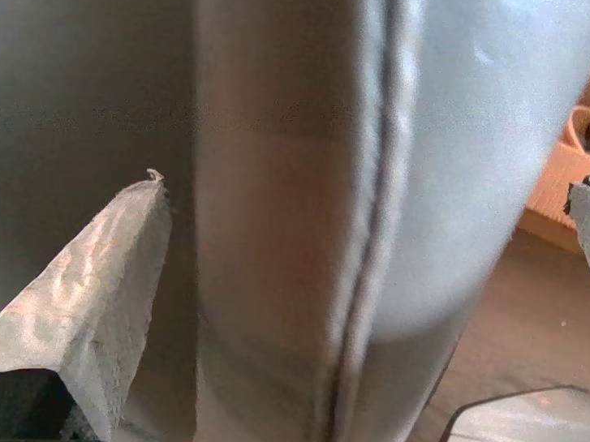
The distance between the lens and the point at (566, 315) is 85 cm.
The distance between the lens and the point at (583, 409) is 50 cm.
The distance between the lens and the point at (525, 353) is 81 cm.
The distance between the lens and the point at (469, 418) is 49 cm.
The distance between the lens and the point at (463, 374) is 79 cm.
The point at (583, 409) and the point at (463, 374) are 30 cm apart.
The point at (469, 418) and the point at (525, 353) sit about 38 cm from each other.
